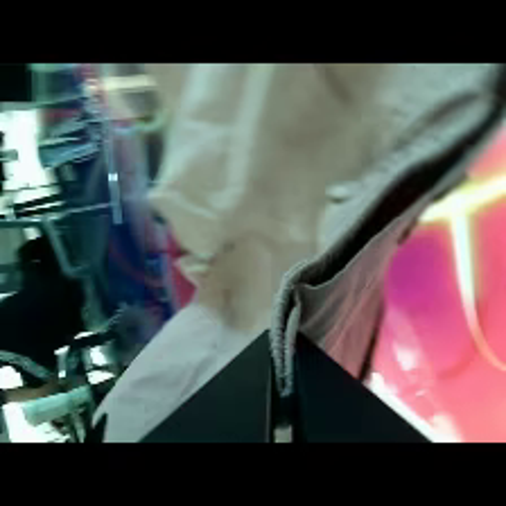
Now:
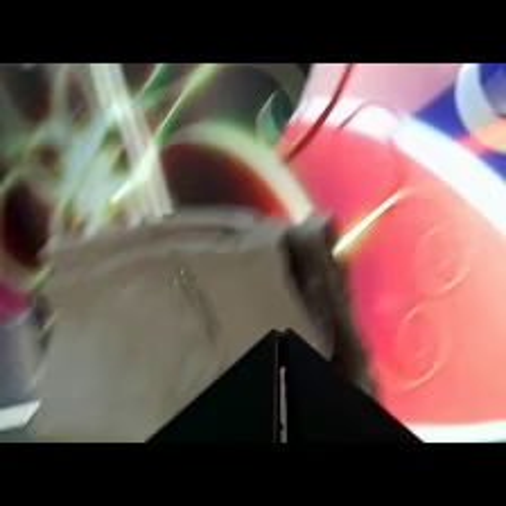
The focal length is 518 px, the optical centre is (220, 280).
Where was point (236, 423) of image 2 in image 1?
on the gripper
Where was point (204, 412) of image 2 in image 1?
on the gripper
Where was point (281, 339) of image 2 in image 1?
on the gripper
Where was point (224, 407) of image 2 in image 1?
on the gripper
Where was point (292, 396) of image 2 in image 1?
on the gripper
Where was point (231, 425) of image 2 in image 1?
on the gripper
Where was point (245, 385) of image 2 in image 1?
on the gripper
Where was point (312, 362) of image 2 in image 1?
on the gripper
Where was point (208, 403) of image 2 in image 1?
on the gripper
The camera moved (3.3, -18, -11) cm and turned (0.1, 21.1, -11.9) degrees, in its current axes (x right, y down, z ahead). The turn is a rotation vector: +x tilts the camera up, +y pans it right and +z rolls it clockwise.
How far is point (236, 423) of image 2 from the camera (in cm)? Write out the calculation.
In image 1: it moves with the camera, so can't triangulate
Depth by eye ≈ 10.4 cm
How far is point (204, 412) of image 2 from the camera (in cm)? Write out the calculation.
In image 1: it moves with the camera, so can't triangulate
Depth by eye ≈ 10.8 cm
